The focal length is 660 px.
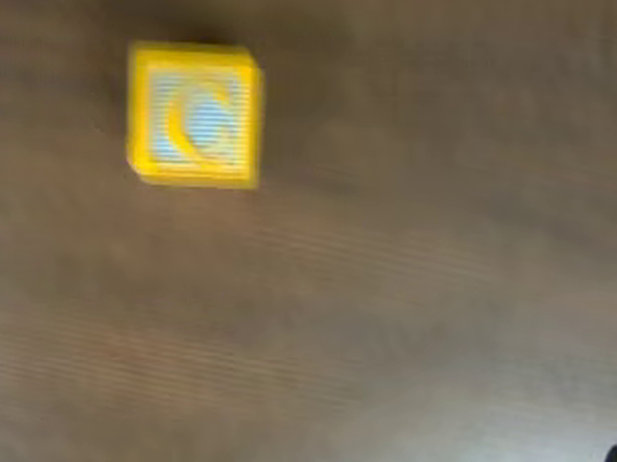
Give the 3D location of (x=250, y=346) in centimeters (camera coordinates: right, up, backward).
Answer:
(-1.9, -3.6, -20.2)

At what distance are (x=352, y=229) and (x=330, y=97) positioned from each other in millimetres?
40

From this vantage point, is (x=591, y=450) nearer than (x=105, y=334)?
No

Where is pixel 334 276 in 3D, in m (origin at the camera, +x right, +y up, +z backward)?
(0.007, -0.014, -0.202)

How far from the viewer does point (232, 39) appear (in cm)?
18.9

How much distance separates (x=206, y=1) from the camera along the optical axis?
0.19m

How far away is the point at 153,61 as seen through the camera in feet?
0.52

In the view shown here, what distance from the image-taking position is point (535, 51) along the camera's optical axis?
20.2 centimetres

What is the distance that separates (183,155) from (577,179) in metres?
0.12

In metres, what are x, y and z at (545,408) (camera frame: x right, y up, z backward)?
(0.076, -0.058, -0.217)

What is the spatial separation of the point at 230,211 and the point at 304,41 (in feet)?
0.18

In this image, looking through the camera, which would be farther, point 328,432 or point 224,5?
point 328,432

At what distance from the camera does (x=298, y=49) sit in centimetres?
19.2

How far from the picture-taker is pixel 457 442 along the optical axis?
0.21m

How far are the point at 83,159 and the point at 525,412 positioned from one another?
0.526 feet

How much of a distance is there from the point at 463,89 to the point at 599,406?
4.40 inches

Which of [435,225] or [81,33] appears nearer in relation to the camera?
[81,33]

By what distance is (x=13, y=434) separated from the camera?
0.20 meters

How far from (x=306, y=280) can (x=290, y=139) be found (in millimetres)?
43

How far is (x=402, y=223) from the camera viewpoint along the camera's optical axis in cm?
20.3

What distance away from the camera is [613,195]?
211mm
